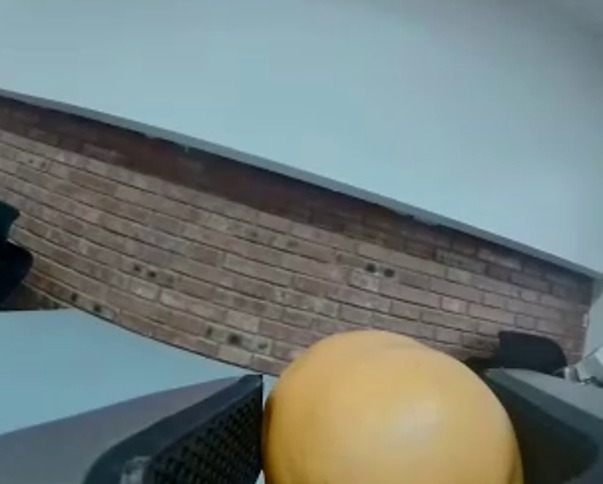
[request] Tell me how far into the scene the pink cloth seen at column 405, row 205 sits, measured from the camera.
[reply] No pink cloth in this image
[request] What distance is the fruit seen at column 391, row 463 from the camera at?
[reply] 0.050 meters
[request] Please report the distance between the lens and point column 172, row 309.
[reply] 1.019 meters
